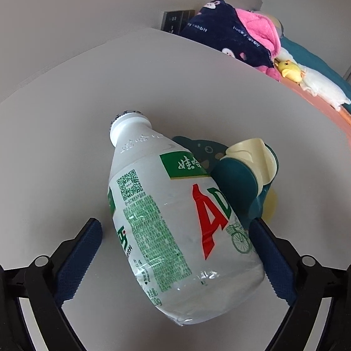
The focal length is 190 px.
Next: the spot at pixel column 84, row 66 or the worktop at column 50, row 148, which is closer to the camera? worktop at column 50, row 148
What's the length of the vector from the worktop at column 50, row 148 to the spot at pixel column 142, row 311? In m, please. 0.142
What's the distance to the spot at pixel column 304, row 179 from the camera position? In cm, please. 18.4
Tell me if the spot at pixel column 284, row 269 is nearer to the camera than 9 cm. yes
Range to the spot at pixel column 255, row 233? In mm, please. 96
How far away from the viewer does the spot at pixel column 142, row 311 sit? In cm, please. 9.5
